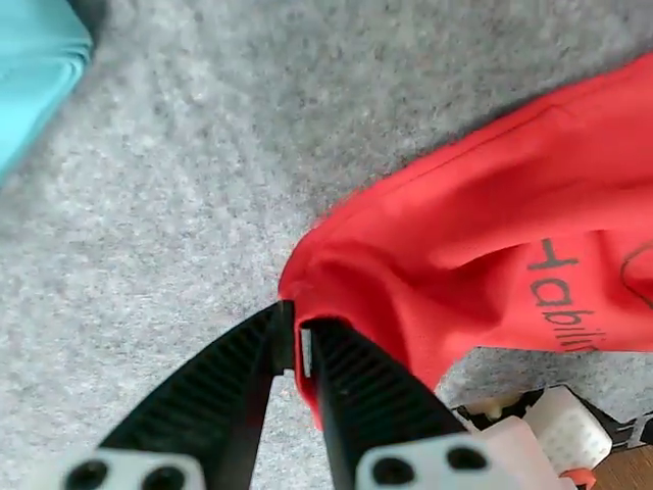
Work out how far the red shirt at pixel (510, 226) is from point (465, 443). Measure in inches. 3.4 in
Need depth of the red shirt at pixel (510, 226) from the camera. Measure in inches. 5.8 in
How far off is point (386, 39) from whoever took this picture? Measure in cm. 13.2 cm
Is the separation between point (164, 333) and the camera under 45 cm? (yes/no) yes
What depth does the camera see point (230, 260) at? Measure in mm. 165 mm
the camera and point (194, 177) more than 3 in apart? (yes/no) yes
